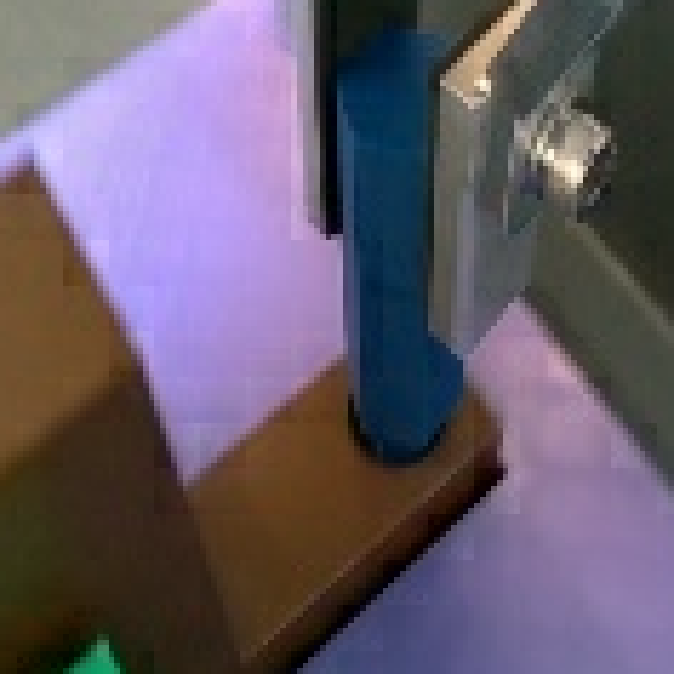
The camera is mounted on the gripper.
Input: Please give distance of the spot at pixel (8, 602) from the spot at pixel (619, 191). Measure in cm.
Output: 20.4
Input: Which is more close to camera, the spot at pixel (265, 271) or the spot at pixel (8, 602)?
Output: spot at pixel (8, 602)
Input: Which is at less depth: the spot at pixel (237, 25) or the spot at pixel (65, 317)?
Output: spot at pixel (65, 317)
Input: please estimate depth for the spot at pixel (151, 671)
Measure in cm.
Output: 13.4
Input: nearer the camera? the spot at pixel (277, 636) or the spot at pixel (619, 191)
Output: spot at pixel (277, 636)
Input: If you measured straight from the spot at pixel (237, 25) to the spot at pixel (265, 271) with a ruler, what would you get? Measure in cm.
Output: 6.4
